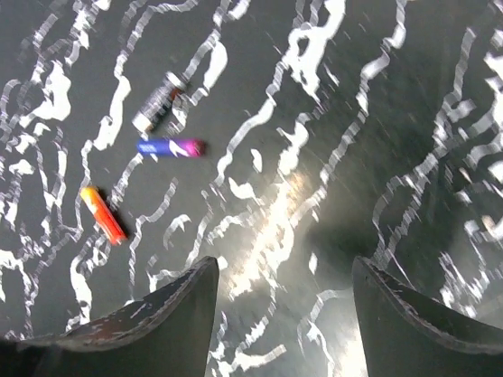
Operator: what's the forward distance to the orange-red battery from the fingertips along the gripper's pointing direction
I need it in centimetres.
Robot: Around 8.9 centimetres to go.
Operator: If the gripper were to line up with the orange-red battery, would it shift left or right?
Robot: Left.
